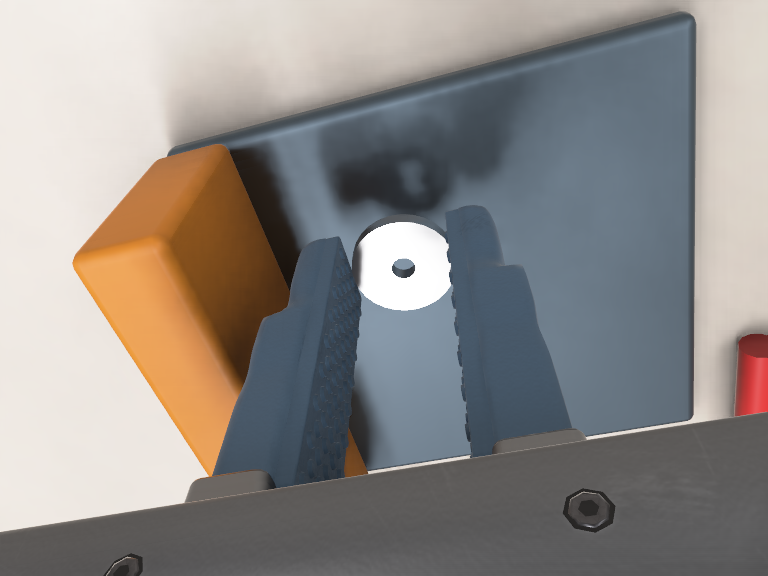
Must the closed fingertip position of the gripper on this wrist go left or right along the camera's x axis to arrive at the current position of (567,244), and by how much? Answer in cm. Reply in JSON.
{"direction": "right", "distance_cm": 4.9}

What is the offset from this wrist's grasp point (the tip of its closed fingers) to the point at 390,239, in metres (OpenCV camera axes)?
(-0.003, -0.004, -0.005)

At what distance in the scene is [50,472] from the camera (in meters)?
0.257

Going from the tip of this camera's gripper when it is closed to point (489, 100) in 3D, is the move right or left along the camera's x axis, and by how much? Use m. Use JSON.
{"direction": "right", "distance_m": 0.022}

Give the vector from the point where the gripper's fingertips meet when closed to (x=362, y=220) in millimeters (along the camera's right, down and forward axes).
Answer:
(-11, -12, 23)

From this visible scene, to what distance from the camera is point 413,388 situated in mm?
213

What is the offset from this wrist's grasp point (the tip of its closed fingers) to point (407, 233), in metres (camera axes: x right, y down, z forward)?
(0.001, -0.005, -0.006)

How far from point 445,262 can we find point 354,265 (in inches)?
0.89

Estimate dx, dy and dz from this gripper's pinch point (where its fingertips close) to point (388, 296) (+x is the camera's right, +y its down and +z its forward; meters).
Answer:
(-0.003, 0.010, 0.004)

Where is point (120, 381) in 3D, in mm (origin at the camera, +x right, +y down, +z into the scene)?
(-97, 34, 226)

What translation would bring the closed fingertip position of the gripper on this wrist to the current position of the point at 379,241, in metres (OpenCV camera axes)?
(-0.005, -0.003, -0.005)

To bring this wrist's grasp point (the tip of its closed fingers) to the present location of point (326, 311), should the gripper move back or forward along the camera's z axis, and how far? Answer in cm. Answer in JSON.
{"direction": "back", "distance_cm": 2.9}

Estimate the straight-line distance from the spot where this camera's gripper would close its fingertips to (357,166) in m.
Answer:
0.031

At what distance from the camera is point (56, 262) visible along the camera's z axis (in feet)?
0.649

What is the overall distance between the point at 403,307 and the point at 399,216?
25 mm

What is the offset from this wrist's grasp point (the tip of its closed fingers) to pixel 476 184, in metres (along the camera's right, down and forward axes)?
(0.021, -0.021, 0.015)

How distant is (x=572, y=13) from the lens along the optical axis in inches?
5.98

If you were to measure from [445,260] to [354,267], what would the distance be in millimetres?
23

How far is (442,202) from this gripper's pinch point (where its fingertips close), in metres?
0.028

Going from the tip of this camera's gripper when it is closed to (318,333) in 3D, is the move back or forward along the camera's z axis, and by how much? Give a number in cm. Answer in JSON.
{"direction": "back", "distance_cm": 3.5}
